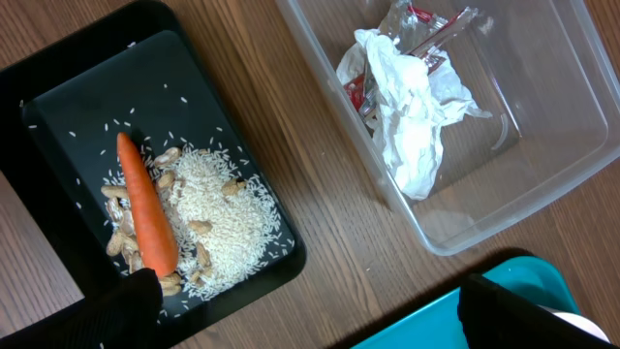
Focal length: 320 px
Measuring x from the photo's centre, increasing to the right, is the black tray @ (74, 87)'s horizontal error negative or positive? negative
For someone facing the lens head-on, which arm, left or right, would have to reach across their body to touch the black tray @ (74, 87)? left
